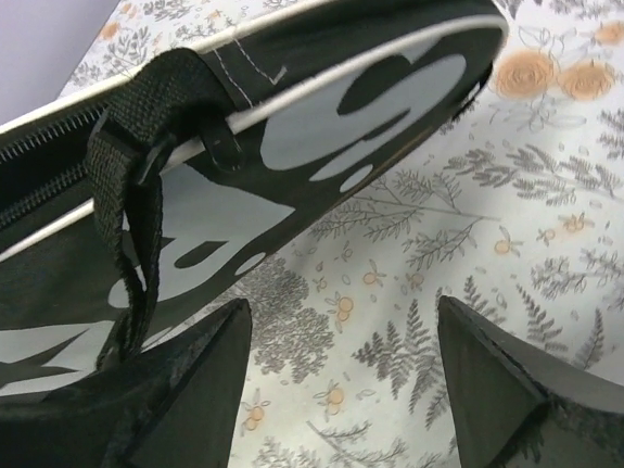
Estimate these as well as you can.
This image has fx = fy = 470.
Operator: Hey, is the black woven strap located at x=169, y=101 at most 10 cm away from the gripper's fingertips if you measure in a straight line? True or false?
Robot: true
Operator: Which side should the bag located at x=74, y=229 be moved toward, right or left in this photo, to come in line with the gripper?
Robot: right
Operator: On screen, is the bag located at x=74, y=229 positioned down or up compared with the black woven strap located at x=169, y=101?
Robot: down
